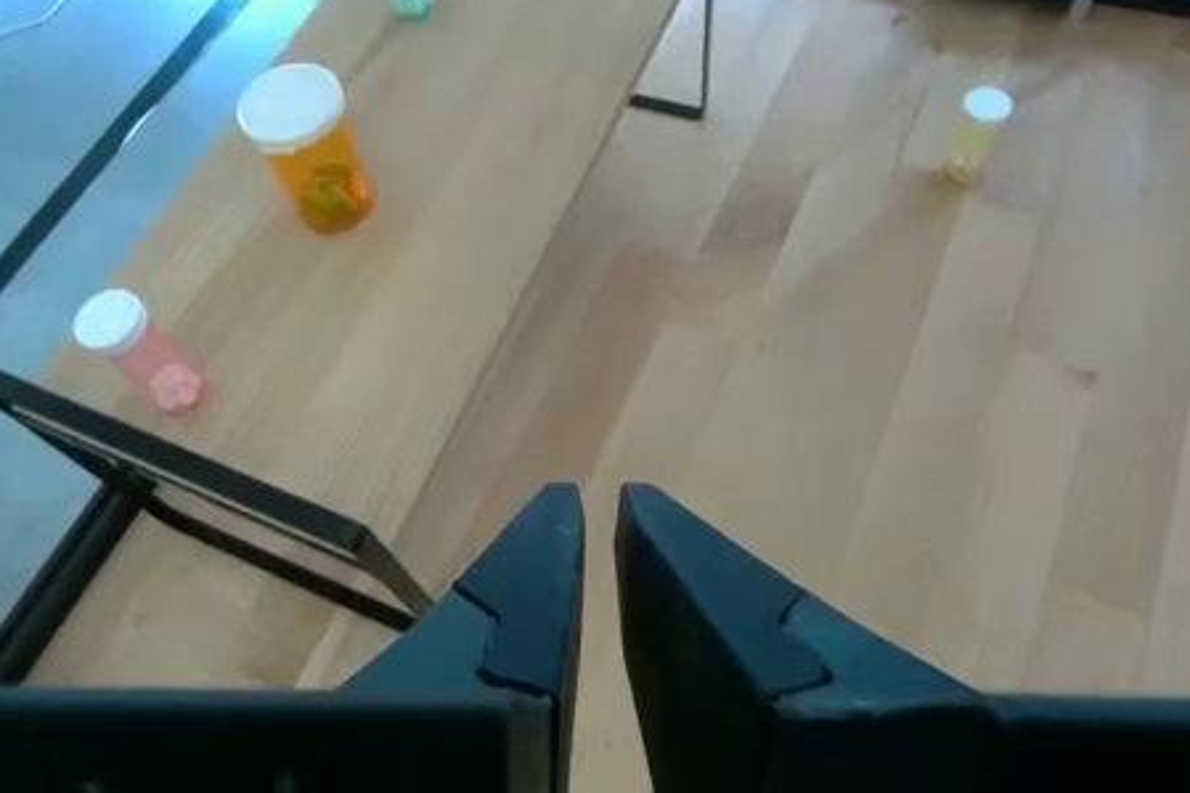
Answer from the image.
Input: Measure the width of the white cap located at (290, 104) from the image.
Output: Approximately 44 mm
